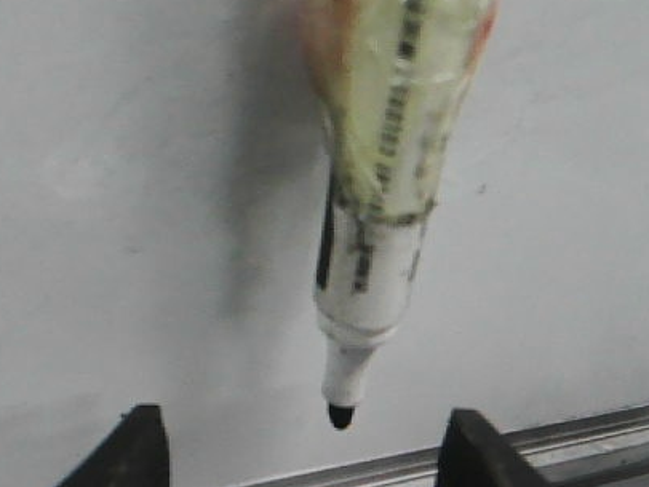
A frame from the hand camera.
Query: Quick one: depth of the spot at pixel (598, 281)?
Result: 17.3 centimeters.
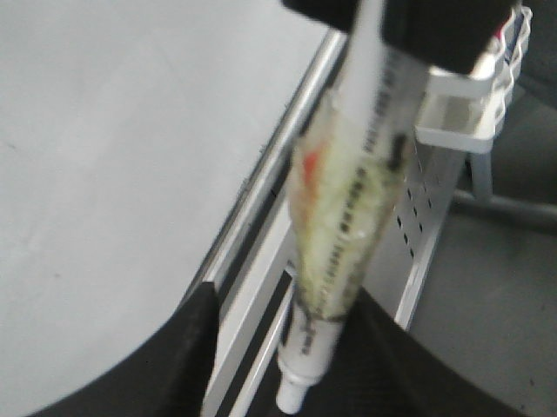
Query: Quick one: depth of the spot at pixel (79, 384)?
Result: 18.0 centimeters.
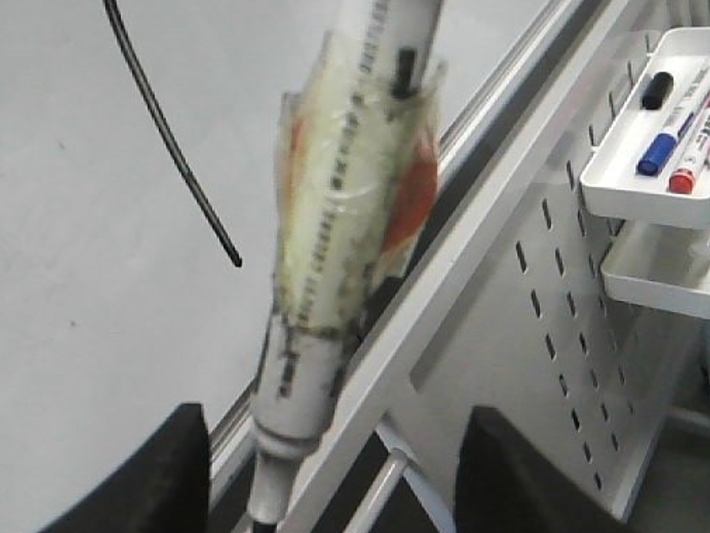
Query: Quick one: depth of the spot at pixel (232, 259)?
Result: 24.1 centimeters.
